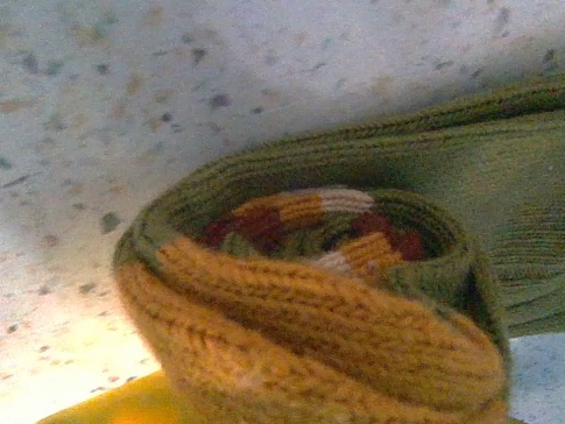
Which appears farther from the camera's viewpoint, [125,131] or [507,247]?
[507,247]

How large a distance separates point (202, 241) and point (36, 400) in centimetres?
6.0

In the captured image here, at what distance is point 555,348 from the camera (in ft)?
0.61

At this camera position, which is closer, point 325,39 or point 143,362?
point 325,39

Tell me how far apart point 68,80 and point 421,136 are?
0.194 feet

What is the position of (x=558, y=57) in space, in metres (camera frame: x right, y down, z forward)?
(0.056, -0.032, 0.093)

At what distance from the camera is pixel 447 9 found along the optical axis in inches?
3.07

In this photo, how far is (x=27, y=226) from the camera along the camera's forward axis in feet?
0.24

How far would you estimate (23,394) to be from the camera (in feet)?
0.31

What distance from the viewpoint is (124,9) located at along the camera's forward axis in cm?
6.0

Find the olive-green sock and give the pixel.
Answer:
(366, 284)

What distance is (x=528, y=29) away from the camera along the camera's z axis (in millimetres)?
86

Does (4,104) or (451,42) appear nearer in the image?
(4,104)

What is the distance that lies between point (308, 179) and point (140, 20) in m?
0.04

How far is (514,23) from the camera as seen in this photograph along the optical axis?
84mm

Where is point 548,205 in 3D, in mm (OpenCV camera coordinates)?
(61, -1, 106)

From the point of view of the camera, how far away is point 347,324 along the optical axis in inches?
2.25

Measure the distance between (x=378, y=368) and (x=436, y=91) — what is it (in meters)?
0.06
